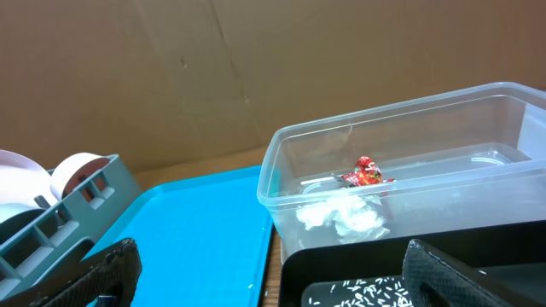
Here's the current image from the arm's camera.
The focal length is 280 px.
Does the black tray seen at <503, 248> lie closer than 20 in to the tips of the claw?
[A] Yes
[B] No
[A] Yes
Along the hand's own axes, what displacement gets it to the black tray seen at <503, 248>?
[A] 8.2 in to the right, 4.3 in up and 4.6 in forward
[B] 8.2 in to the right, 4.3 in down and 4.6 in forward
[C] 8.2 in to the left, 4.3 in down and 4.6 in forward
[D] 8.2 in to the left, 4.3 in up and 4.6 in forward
[B] 8.2 in to the right, 4.3 in down and 4.6 in forward
